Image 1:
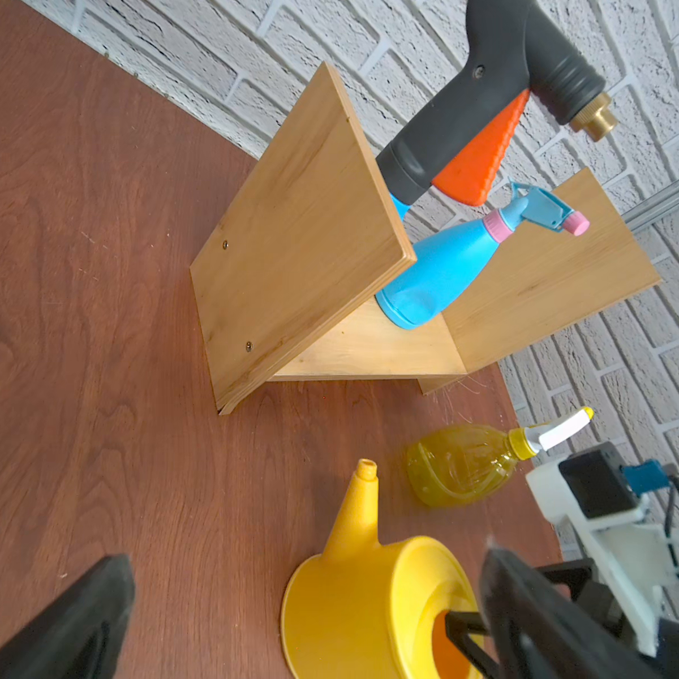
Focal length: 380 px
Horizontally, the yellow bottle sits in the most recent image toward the right.
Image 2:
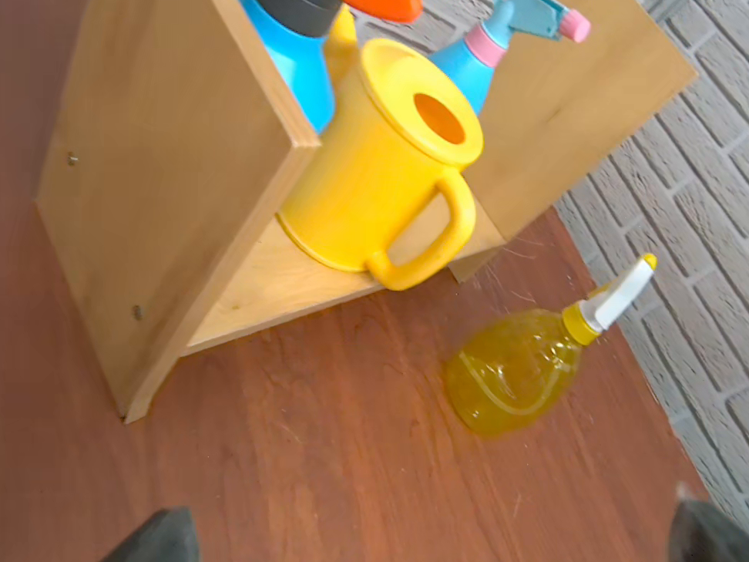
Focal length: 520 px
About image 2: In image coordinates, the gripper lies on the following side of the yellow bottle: left.
